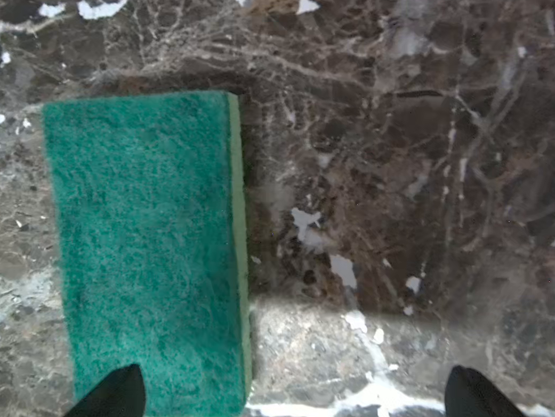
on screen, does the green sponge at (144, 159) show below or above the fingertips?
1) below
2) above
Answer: 2)
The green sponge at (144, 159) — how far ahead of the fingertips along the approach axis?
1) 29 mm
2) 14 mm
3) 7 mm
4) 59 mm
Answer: 4)
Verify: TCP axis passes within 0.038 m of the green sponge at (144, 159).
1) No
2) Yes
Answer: 1)
